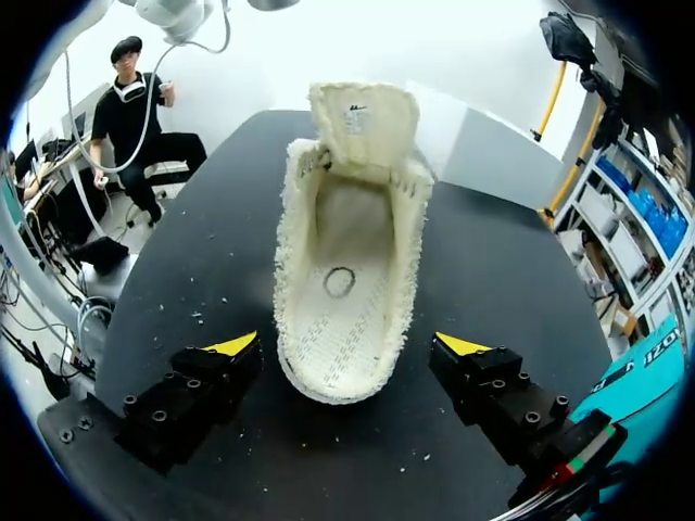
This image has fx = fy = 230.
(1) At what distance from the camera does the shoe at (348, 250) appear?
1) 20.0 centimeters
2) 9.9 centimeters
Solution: 1
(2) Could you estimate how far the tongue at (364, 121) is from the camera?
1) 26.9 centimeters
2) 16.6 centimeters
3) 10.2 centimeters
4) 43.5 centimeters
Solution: 2
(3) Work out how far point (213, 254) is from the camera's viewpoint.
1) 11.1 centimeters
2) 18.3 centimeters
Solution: 2
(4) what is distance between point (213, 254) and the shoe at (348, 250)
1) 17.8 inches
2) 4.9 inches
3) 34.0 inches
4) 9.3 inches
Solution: 2
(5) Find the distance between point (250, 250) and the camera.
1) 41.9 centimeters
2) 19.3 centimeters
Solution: 2
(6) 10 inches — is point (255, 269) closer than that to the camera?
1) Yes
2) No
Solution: 1
